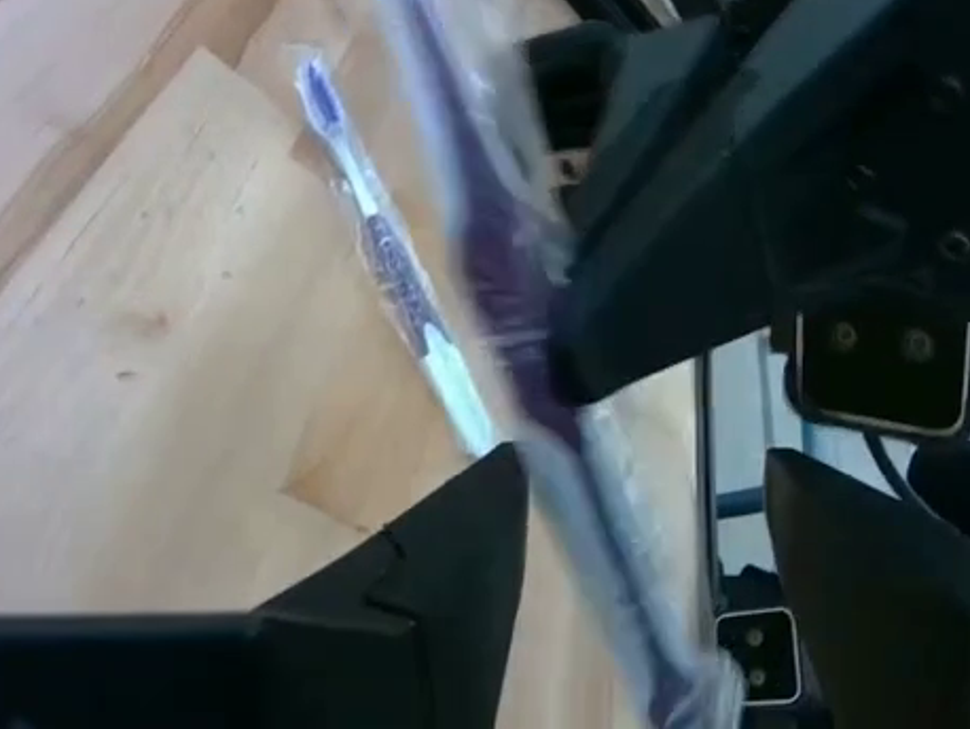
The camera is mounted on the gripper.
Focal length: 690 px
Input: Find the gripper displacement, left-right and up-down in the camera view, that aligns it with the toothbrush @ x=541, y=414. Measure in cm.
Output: left by 1.6 cm; up by 1.8 cm
